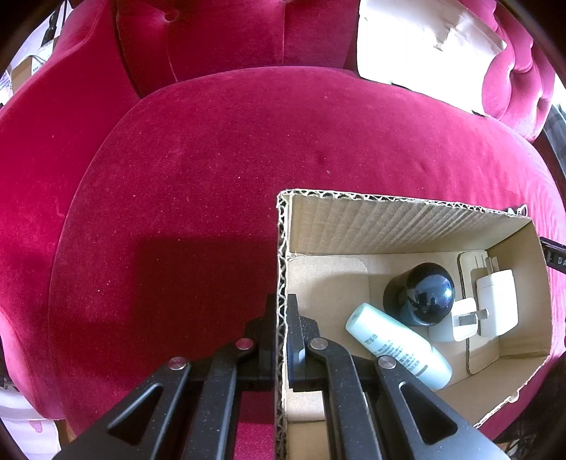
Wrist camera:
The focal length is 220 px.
distance camera to the pale blue tube (centimetres) ... 11.1
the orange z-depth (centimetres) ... Can't see any orange
camera-to-cardboard box near (388,219) distance (centimetres) ... 11.7
distance camera to the surface at (225,143) (centimetres) ... 20.3
